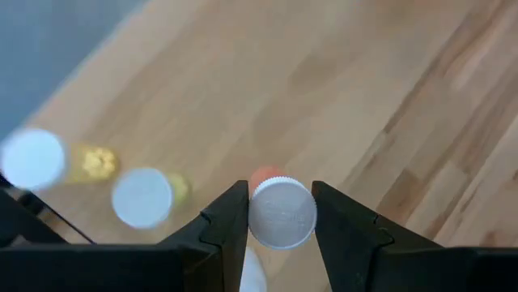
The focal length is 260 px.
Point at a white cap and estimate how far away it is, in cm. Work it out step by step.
Pixel: (283, 206)
Opposite edges: (282, 177), (282, 249)
Size in the image = 249 - 177 = 72 px
Physical size ≈ 2.7 cm
Distance from the camera = focal length * physical size / size in the image = 260 * 2.7 / 72 = 9.8 cm
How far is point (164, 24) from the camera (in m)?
0.192
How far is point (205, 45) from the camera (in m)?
0.193
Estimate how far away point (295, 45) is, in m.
0.199
